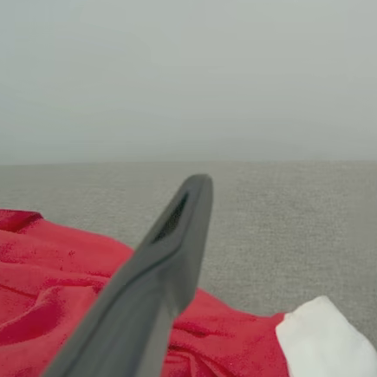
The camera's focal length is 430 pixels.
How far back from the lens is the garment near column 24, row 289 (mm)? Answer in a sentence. In this image, the depth of the garment near column 24, row 289 is roughly 302 mm.
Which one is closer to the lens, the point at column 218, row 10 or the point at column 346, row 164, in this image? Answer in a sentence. Between the point at column 346, row 164 and the point at column 218, row 10, the nearer to the camera turns out to be the point at column 346, row 164.
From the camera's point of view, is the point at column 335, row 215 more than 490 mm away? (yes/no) no
